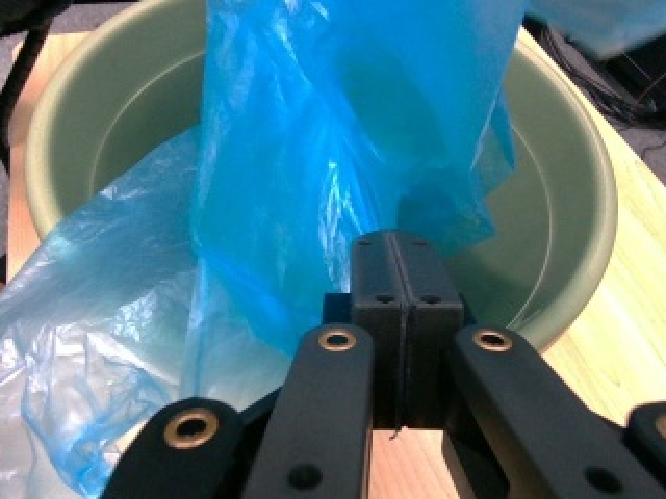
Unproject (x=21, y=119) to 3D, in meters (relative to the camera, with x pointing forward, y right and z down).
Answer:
(0.415, -0.283, -0.119)

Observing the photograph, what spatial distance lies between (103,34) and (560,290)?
0.203 meters

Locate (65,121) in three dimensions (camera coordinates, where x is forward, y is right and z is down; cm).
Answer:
(16.8, -9.9, -4.7)

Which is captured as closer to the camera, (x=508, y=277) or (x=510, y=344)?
(x=510, y=344)

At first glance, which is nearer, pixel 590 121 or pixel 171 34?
pixel 590 121

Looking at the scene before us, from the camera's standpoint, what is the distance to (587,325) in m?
0.361

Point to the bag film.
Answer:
(319, 196)

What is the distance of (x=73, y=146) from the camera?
0.173m

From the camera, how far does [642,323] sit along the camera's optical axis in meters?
0.367

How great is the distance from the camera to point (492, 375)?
6.3 centimetres

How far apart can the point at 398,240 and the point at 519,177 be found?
0.133 metres

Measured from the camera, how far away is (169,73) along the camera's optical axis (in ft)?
0.740

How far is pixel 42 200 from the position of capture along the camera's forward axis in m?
0.141

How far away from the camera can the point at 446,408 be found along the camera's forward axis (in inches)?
3.08

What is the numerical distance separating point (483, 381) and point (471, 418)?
0.010 m

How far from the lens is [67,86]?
17.0cm

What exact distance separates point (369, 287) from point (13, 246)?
363 mm
